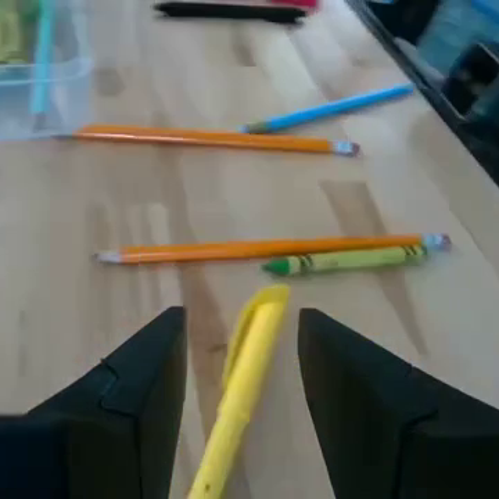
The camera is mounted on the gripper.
Operator: Suppose this picture is shown in a mirrored, selfie-style preview. Does the orange pencil at (172, 254) appear on the left or right side of the green crayon at (369, 258)?
Options: right | left
Robot: right
Operator: If the image were displayed upside down on a monitor, which of the green crayon at (369, 258) or the yellow pen at (250, 354) would a viewer see further down the screen?
Options: the green crayon | the yellow pen
Robot: the green crayon
Operator: If this photo were mirrored horizontally, which would appear on the right, the yellow pen at (250, 354) or the orange pencil at (172, 254)?
Options: the orange pencil | the yellow pen
Robot: the orange pencil
Operator: If I tell a helper to swap the yellow pen at (250, 354) with the green crayon at (369, 258), in which direction would they carry the green crayon at (369, 258) across the image, right or left?
Options: left | right
Robot: left
